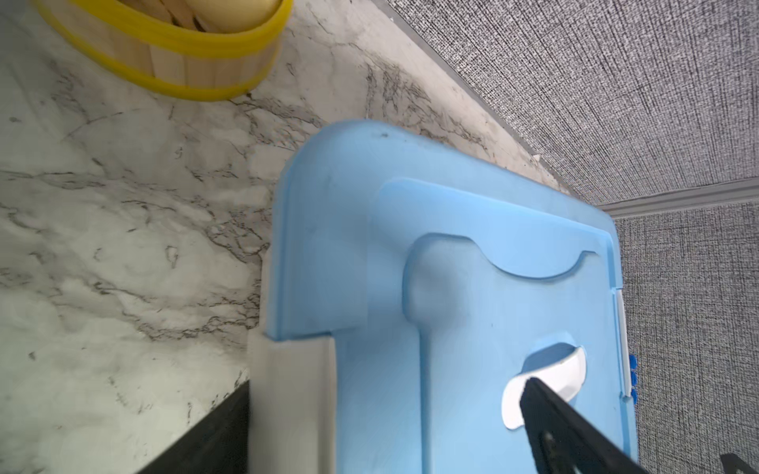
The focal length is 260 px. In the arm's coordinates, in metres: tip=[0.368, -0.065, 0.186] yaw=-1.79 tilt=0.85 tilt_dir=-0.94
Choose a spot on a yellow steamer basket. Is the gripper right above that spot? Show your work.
Yellow steamer basket: at (183, 63)
Going straight down, the gripper lands at: (384, 394)
Gap right in the picture ~ -0.072 m
Gap up in the picture ~ 0.177 m
Picture right, in the arm's axes = (cos(yaw), sin(yaw)) = (cos(-1.79), sin(-1.79)) = (-0.217, -0.976)
Picture up, in the arm's axes = (-sin(yaw), cos(yaw)) = (0.976, -0.217)
Move = gap right * picture right + gap up * picture up = -0.072 * (-0.217, -0.976) + 0.177 * (0.976, -0.217) = (0.188, 0.032) m
Goal = tip + move = (0.368, -0.065) + (0.188, 0.032) = (0.556, -0.033) m
Length of the move = sqrt(0.188**2 + 0.032**2) = 0.191 m
Lined up (within 0.02 m)? 0.191 >= 0.02, so no
